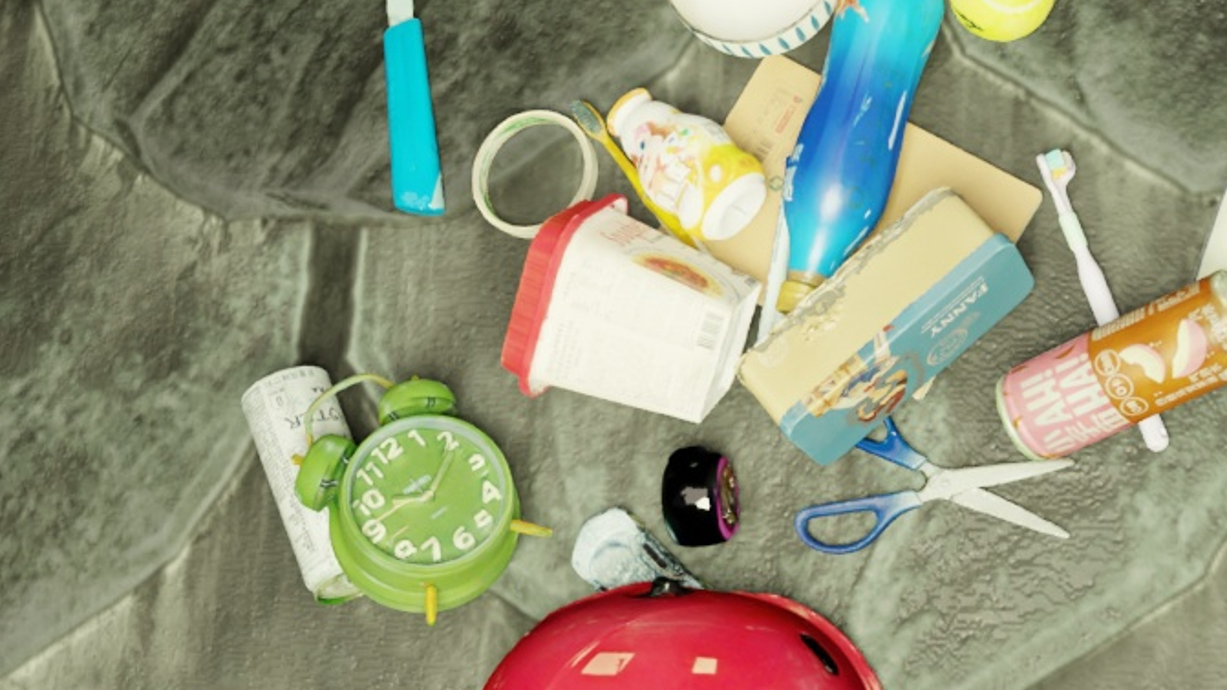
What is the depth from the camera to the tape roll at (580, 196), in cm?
111.2
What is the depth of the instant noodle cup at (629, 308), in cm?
100.8
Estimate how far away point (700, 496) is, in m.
0.981
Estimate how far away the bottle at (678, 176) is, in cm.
104.8
